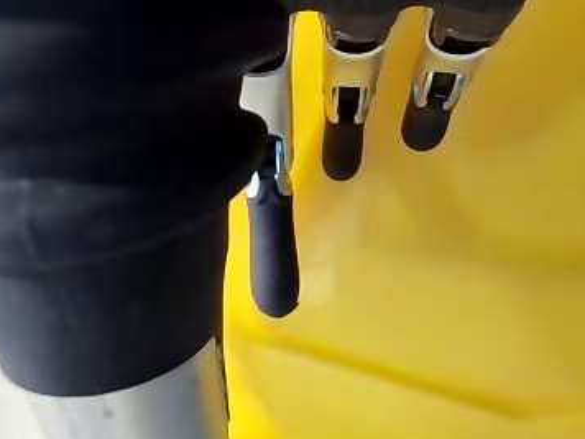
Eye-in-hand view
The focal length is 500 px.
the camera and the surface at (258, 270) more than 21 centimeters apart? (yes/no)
no
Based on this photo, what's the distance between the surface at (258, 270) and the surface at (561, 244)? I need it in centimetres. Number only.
12.0
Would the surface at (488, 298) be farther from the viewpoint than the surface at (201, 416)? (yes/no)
yes
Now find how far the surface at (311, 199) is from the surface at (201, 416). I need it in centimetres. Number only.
10.8
